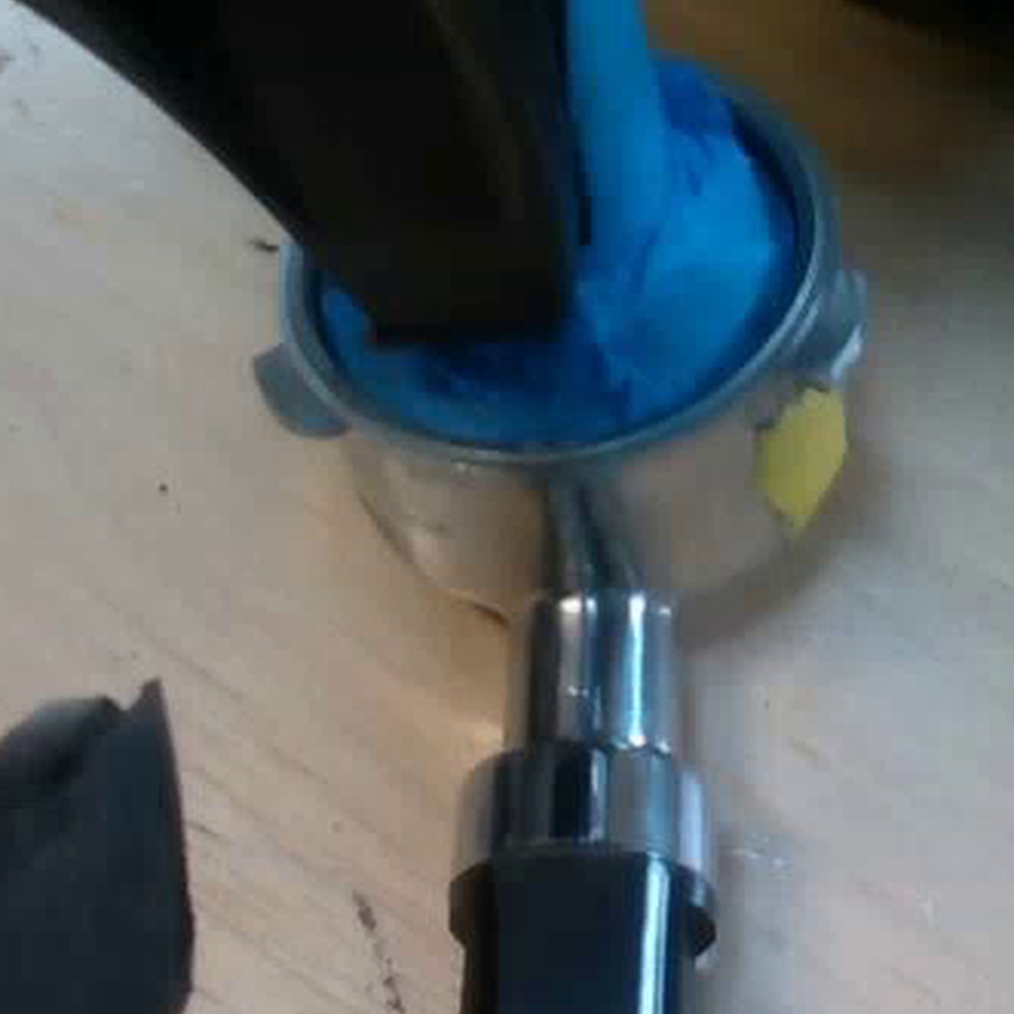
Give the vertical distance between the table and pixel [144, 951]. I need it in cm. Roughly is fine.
9
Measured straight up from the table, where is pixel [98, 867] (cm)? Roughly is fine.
10
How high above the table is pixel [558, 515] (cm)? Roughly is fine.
3
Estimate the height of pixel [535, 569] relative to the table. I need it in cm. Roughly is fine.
2
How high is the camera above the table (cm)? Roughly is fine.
19
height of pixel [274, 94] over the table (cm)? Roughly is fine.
8
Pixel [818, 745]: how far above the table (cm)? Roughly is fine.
0
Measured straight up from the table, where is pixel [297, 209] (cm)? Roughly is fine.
7
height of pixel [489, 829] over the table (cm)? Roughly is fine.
2
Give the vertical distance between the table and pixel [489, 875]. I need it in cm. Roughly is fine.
2
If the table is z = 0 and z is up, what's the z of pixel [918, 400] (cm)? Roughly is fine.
0
